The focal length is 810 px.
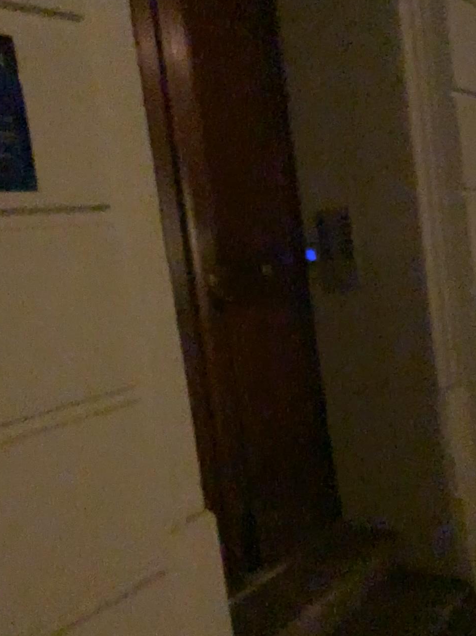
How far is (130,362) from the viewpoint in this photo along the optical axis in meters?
1.74

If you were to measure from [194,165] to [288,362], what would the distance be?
0.90m

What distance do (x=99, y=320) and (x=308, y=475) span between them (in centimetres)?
189

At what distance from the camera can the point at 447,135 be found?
3245 mm

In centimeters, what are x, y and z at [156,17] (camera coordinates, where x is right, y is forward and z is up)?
(-28, 276, 102)

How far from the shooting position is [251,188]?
318cm

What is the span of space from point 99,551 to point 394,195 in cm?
197

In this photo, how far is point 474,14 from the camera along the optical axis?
350cm

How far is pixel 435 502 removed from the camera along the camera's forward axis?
3.13m

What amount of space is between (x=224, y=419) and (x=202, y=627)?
1082mm

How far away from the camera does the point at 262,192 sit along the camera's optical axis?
10.6ft

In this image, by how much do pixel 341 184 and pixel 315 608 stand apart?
5.17ft

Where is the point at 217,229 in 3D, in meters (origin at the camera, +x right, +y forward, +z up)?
(-0.08, 2.98, 0.32)

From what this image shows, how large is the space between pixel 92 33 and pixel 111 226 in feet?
1.30

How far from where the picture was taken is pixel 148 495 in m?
1.75

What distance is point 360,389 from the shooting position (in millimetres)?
3254

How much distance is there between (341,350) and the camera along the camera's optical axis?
3.28 meters

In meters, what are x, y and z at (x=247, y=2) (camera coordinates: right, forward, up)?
(0.04, 3.24, 1.25)
